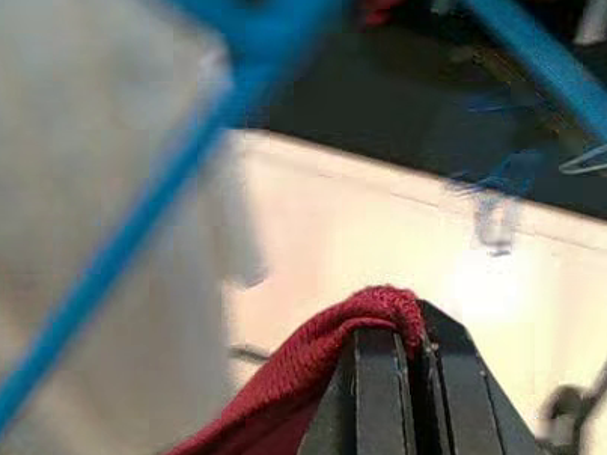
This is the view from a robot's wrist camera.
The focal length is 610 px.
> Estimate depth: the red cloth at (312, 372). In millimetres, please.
100 millimetres.
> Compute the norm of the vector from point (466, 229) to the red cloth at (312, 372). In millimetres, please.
1073 millimetres.
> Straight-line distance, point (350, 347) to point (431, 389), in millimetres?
13 millimetres.
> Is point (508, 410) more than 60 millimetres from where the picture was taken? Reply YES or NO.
YES.
